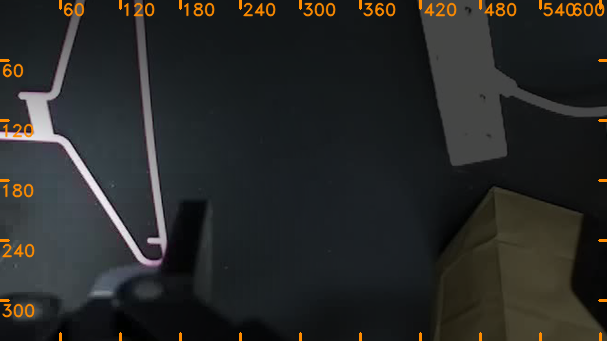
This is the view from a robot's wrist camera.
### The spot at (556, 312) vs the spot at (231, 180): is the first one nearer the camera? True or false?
True.

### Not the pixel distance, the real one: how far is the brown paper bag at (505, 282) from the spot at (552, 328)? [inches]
About 2.0 in.

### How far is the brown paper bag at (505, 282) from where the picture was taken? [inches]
About 23.5 in.

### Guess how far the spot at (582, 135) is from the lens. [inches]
About 25.7 in.

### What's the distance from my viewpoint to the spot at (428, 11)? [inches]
About 22.2 in.

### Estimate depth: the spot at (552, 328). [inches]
About 22.6 in.

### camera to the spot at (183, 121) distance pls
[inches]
About 26.1 in.

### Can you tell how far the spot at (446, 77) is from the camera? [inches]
About 23.5 in.

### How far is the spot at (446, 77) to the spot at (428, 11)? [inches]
About 2.5 in.

